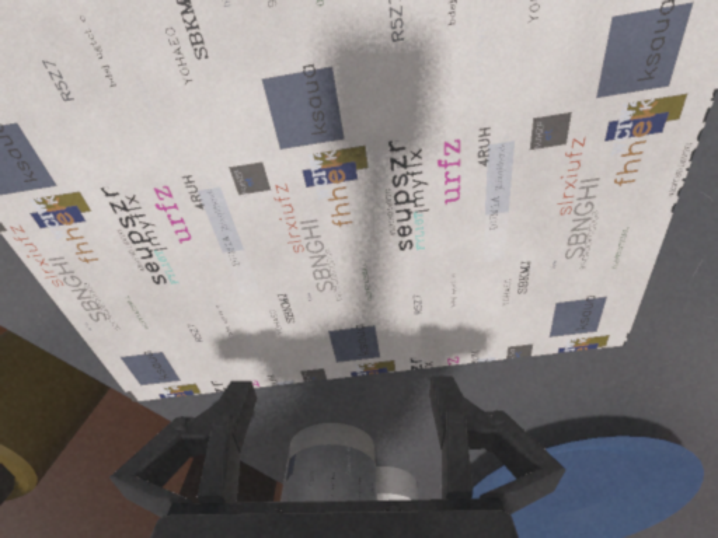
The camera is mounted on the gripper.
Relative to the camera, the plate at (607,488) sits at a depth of 266 mm.
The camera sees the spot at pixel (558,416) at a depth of 224 mm.
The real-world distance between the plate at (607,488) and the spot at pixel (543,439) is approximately 92 mm.
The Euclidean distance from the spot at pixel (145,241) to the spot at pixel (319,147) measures 91 mm.
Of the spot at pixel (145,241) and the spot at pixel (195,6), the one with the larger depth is the spot at pixel (145,241).
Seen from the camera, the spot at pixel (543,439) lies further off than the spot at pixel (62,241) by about 86 mm.
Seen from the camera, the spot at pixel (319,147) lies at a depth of 131 mm.
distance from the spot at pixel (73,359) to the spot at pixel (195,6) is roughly 194 mm
